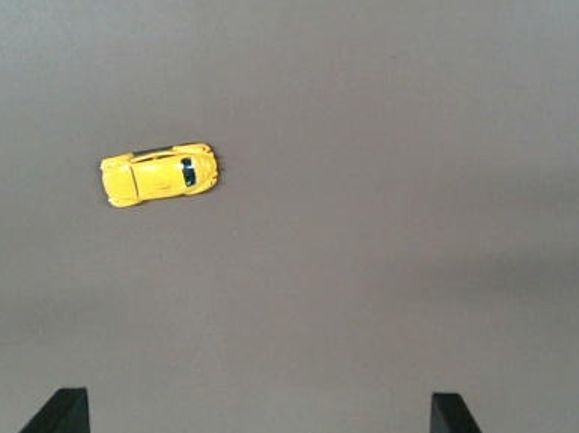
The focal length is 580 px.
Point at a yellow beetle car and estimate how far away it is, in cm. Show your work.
Location: (184, 169)
Opposite edges: (102, 184), (216, 164)
Apparent size = √((216 − 102)² + (184 − 164)²) = 116 px
Real size ≈ 10.6 cm
Distance from the camera = focal length × real size ÷ apparent size = 580 × 10.6 ÷ 116 = 53.0 cm
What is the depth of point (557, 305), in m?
0.56
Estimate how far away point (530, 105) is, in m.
0.53
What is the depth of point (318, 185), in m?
0.55
